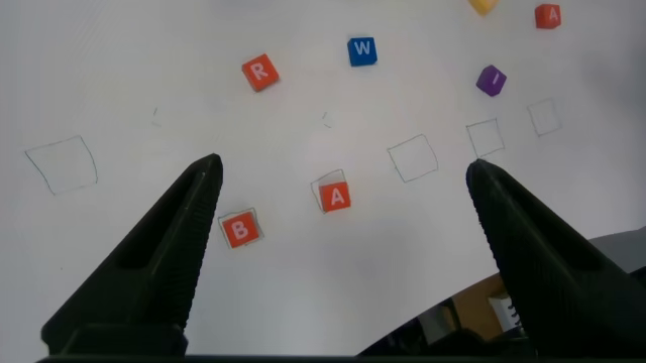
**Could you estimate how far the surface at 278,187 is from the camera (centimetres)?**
approximately 36.8 centimetres

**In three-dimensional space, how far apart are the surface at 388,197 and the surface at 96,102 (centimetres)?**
approximately 33.5 centimetres

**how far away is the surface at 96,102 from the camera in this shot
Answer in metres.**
approximately 0.326 metres

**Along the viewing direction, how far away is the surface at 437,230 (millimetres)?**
approximately 417 millimetres

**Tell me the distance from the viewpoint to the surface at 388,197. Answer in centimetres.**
approximately 40.2 centimetres

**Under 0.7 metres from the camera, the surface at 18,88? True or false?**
true

